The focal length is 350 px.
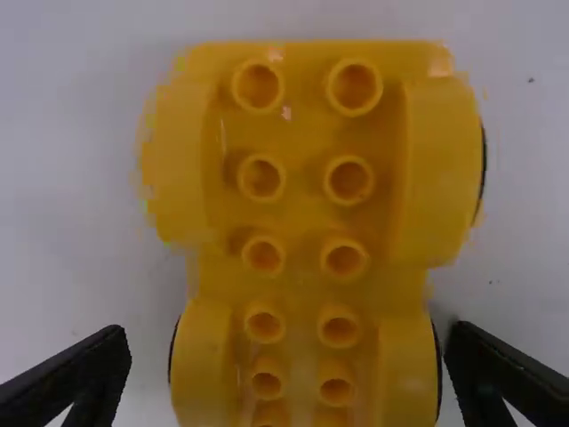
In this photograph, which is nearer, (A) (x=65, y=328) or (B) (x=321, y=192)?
(B) (x=321, y=192)

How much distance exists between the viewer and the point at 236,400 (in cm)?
8.0

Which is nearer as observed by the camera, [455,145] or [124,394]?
[455,145]

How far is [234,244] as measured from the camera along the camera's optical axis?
7.2 cm

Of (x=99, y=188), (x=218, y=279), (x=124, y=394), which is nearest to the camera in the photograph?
(x=218, y=279)

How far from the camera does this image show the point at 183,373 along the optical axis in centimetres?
7.3

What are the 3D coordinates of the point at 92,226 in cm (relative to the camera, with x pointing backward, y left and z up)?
(-10.0, 5.8, -0.3)

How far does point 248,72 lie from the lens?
0.061 m

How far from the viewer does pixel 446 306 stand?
96 millimetres

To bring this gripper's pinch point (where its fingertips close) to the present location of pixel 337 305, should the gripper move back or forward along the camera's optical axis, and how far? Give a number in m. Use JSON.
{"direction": "back", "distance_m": 0.022}

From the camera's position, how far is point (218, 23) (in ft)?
0.260

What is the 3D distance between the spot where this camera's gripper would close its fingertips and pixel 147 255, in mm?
49

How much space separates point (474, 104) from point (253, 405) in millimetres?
80

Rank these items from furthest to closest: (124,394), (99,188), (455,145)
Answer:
1. (124,394)
2. (99,188)
3. (455,145)

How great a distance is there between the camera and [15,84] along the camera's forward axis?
8.9cm

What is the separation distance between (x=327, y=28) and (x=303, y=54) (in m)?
0.022

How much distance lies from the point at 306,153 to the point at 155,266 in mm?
63

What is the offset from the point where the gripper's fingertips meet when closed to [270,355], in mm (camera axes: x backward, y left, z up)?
(16, 5, 3)

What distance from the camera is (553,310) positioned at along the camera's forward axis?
9.3 centimetres

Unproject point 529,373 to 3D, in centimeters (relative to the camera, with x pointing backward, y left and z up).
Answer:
(-6.9, -4.8, -3.1)

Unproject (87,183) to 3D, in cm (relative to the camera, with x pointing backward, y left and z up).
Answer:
(-9.6, 5.7, 0.9)

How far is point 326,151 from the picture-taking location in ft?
0.213

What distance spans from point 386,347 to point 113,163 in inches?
3.23

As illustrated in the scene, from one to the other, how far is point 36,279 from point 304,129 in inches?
3.99

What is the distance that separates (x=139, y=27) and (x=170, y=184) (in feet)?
0.156

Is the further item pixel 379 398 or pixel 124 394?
pixel 124 394

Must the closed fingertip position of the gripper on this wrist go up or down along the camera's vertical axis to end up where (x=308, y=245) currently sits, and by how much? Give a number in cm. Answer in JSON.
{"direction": "up", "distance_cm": 2.9}
